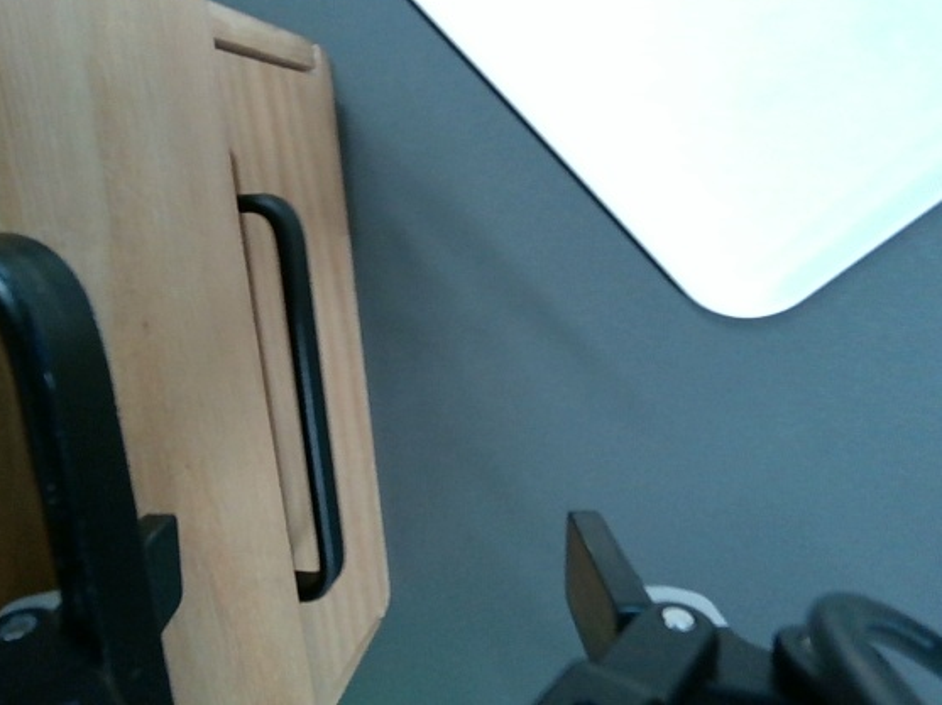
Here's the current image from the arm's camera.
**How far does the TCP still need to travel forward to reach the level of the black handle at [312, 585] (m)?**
0.104

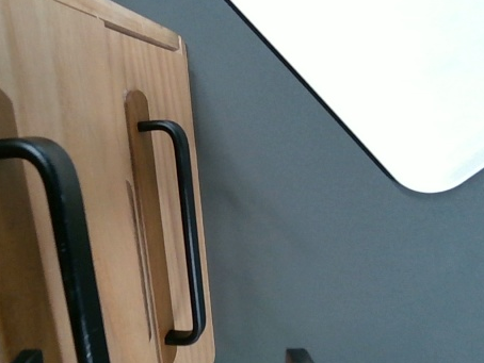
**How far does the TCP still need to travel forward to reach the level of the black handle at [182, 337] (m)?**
0.151

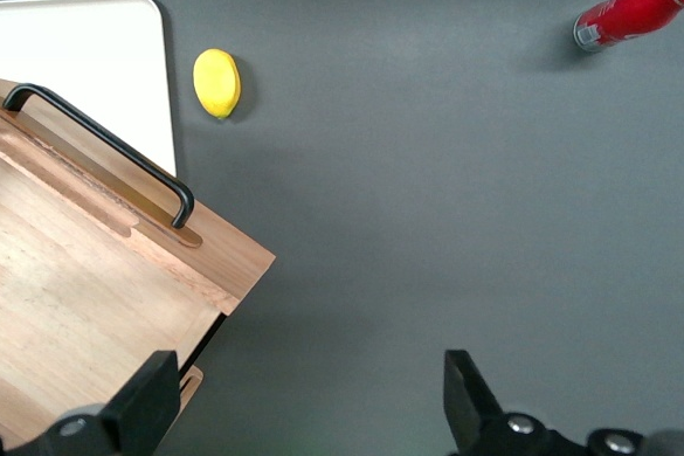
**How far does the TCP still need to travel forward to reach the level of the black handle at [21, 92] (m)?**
0.186

